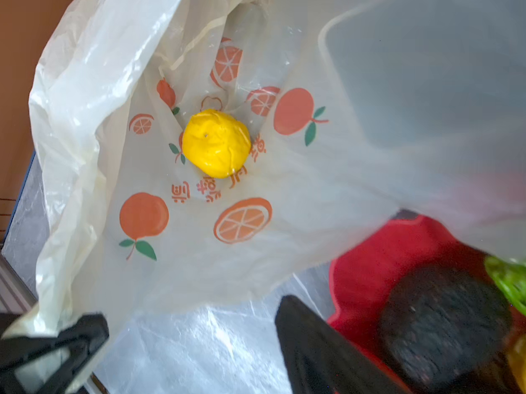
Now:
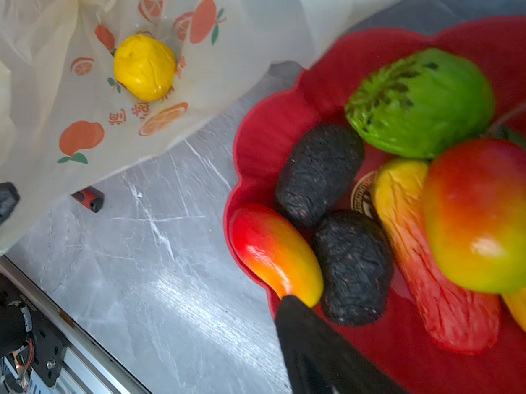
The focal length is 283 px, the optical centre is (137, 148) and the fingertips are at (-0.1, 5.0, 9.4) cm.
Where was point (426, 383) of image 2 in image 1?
out of view
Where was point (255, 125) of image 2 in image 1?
[360, 250]
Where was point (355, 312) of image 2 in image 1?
out of view
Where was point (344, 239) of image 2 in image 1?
out of view
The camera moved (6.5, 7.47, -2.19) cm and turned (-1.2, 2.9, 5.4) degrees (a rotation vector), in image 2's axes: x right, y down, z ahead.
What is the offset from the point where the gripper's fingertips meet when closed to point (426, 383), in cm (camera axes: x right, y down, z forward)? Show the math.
Same point in image 1: out of view, so can't triangulate
Depth by eye: about 18.8 cm
Right of the camera: about 19.3 cm
Down from the camera: about 14.6 cm
Offset = (right, down, depth) - fingertips = (19.3, 14.6, 18.8) - (-0.1, 5.0, 9.4) = (19.4, 9.6, 9.4) cm
Would closing now pinch that exact spot? no
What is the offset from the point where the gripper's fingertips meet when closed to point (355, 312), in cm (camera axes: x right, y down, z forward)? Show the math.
Same point in image 1: out of view, so can't triangulate
Depth by eye: about 20.2 cm
Right of the camera: about 15.7 cm
Down from the camera: about 11.0 cm
Offset = (right, down, depth) - fingertips = (15.7, 11.0, 20.2) - (-0.1, 5.0, 9.4) = (15.8, 6.0, 10.8) cm
Would closing now pinch that exact spot? no
